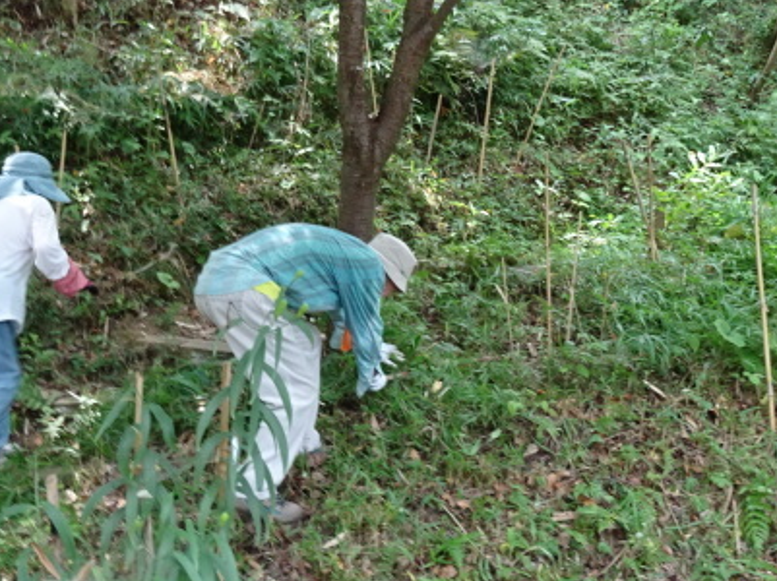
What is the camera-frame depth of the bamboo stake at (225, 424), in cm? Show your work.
Edge pixels: (227, 361), (225, 473)
Real size across the line of sight ≈ 36.7 cm
Size in pixels = √((227 - 225)² + (473 - 361)²) = 112 px
Focal length ≈ 910 px
Distance from the camera = focal length × real size / size in pixels = 910 × 36.7 / 112 = 298.2 cm
